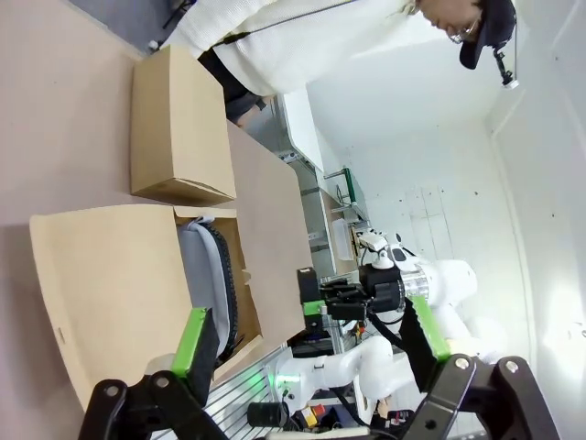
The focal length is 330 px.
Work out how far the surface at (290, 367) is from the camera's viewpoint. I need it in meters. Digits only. 1.065
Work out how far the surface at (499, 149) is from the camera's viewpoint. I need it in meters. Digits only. 2.982
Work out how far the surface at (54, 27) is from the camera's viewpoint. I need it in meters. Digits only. 0.319
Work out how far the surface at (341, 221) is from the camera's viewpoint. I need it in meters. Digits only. 2.426
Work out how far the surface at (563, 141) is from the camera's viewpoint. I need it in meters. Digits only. 1.940
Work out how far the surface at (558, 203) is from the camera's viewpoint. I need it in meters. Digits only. 2.160
